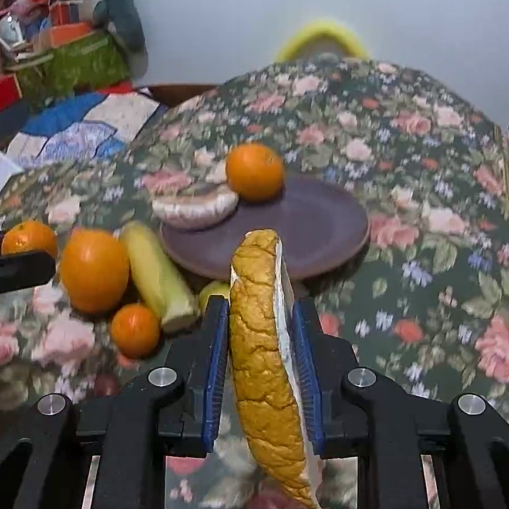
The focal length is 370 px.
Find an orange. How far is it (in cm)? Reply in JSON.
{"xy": [252, 167], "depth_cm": 37.0}
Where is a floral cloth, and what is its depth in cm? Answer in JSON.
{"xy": [451, 302], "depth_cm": 27.1}
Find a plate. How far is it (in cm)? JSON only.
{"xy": [320, 225], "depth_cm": 34.2}
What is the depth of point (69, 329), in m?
0.261
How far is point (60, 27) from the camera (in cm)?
126.8
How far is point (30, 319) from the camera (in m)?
0.262
